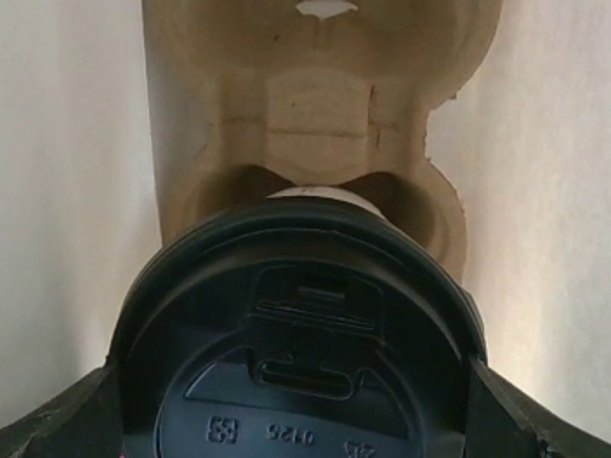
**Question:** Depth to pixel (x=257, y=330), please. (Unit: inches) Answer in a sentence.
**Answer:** Pixel (x=257, y=330) appears at a camera distance of 5.4 in.

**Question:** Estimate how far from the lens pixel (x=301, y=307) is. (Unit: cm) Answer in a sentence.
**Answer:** From the lens, pixel (x=301, y=307) is about 13.6 cm away.

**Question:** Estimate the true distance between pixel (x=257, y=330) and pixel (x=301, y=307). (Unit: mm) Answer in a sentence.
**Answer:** The distance from pixel (x=257, y=330) to pixel (x=301, y=307) is 10 mm.

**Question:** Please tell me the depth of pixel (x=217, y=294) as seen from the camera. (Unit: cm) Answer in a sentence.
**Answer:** Pixel (x=217, y=294) lies at roughly 13.6 cm from the camera.

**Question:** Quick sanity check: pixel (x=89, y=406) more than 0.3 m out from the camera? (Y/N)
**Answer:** N

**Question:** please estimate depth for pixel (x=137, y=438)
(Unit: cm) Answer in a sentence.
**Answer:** In this image, the depth of pixel (x=137, y=438) is roughly 14.4 cm.

